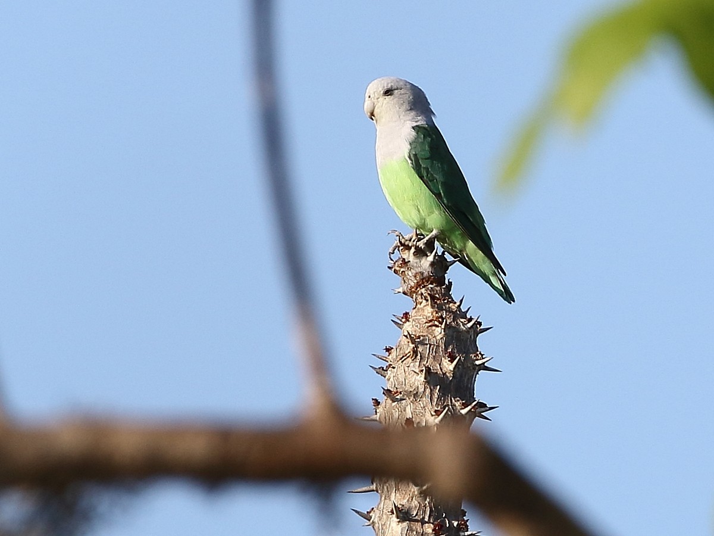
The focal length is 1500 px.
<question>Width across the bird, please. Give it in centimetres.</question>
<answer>Something like 4.1 cm.</answer>
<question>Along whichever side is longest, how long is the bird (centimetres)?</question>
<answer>Somewhere around 13.5 cm.</answer>
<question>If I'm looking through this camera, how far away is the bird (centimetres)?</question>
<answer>I'd say 78.0 cm.</answer>
